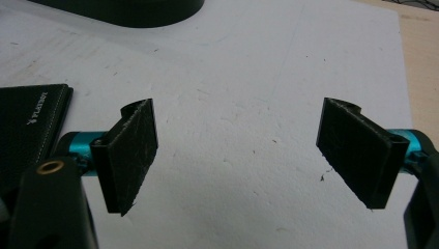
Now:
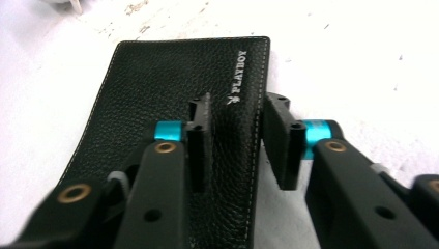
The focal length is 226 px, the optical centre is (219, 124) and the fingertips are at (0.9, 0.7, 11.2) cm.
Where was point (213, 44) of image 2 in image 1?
[23, 89]
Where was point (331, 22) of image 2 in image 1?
[118, 71]
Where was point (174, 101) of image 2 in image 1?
out of view
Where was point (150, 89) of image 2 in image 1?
out of view
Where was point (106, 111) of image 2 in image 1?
out of view
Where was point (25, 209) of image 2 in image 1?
out of view
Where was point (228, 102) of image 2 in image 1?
[27, 123]
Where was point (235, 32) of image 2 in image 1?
[53, 79]
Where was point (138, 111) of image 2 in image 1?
out of view
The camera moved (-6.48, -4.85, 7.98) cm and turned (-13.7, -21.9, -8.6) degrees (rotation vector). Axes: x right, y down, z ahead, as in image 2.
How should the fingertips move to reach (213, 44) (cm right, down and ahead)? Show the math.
In image 1: (23, 89)
Lens distortion: small
Corrected for the turn = (23, 89) rotated by (13.7, 21.9, 8.6) degrees = (142, 24)
Shift in x = 142 - 213 = -71 px
Pixels from centre = 142 - 219 = -77 px
Depth = (focal length * move right - pixels from centre * move ahead) / shift = (226 * (-6.48) - (-77) * 7.98) / (-71) = (-1464.48 - (-614.46)) / (-71) = -850.02 / (-71) = 12.0 cm
Right of the camera = (x - centre x) * depth / focal length = (213 - 219) * 12.0 / 226 = -0.3 cm
Down from the camera = (y - centre y) * depth / focal length = (44 - 124) * 12.0 / 226 = -4.2 cm
Offset = (right, down, depth) - fingertips = (-0.3, -4.2, 12.0) - (0.9, 0.7, 11.2) = (-1.2, -4.9, 0.8) cm
Is that point where the fingertips would close? no
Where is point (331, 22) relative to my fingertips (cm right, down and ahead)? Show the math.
In image 1: (118, 71)
Lens distortion: small
Corrected for the turn = (118, 71) rotated by (13.7, 21.9, 8.6) degrees = (219, 8)
Shift in x = 219 - 331 = -112 px
Pixels from centre = 219 - 219 = 0 px
Depth = (focal length * move right - pixels from centre * move ahead) / shift = (226 * (-6.48) - 0 * 7.98) / (-112) = (-1464.48 - 0) / (-112) = -1464.48 / (-112) = 13.1 cm
Right of the camera = (x - centre x) * depth / focal length = (331 - 219) * 13.1 / 226 = 6.5 cm
Down from the camera = (y - centre y) * depth / focal length = (22 - 124) * 13.1 / 226 = -5.9 cm
Offset = (right, down, depth) - fingertips = (6.5, -5.9, 13.1) - (0.9, 0.7, 11.2) = (5.6, -6.6, 1.9) cm
Is that point where the fingertips would close? no
